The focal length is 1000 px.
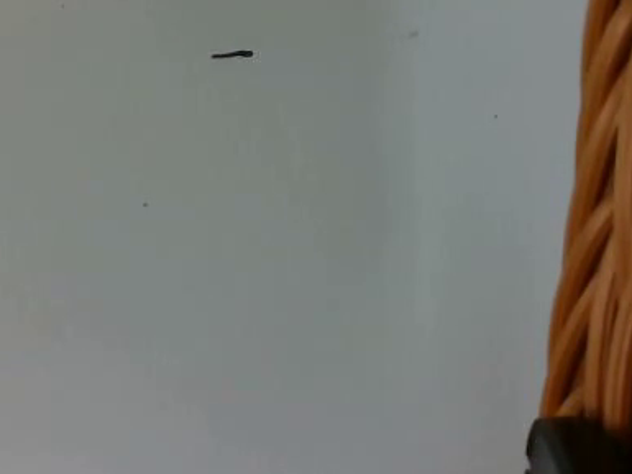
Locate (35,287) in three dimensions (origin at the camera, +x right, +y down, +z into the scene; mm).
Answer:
(-89, 16, 315)

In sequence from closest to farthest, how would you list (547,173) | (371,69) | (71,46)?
(71,46)
(371,69)
(547,173)

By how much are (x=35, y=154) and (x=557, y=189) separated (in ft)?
0.657

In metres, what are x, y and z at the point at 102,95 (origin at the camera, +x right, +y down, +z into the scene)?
(-0.067, -0.044, 0.310)

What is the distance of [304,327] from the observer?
0.361m

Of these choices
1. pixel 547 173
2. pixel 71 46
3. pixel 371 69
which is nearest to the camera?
pixel 71 46

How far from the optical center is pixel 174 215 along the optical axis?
0.330 m

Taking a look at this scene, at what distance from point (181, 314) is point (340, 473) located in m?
0.093

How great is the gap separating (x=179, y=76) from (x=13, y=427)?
0.413 ft

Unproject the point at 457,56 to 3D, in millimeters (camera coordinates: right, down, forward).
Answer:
(50, -64, 363)

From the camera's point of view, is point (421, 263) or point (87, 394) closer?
point (87, 394)

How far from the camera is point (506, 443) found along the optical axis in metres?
0.414

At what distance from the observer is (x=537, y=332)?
407mm

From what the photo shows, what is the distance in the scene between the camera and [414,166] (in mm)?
366

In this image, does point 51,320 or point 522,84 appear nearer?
point 51,320

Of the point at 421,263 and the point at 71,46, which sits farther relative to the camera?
the point at 421,263

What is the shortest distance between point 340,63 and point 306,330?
0.313 ft

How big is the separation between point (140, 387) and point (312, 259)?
75mm

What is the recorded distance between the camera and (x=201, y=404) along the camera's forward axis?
1.149ft

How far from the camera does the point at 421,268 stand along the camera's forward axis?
37.7 centimetres

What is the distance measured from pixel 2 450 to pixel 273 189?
12.4cm

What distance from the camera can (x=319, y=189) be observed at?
0.351 meters

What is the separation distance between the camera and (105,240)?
0.322m
